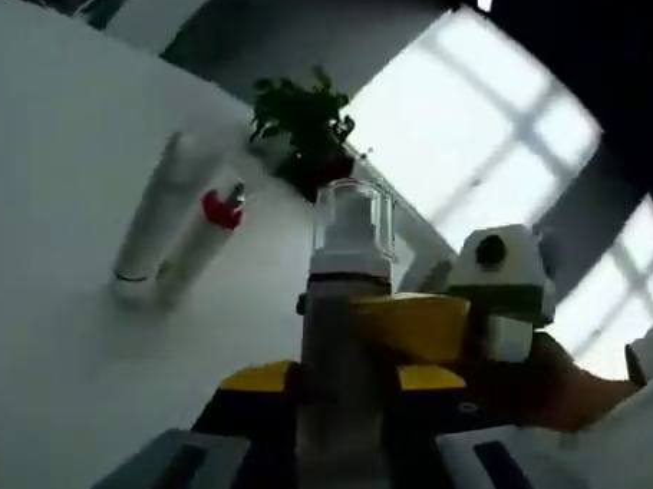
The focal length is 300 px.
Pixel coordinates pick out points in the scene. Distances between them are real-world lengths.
[INFO] the spot at (438, 12) to the spot at (514, 75) straight line: 3.0 feet.
[INFO] sensor-to-spot at (438, 12) distance: 6.7 feet.
[INFO] the spot at (213, 255) depth from viewpoint: 1.0 feet.
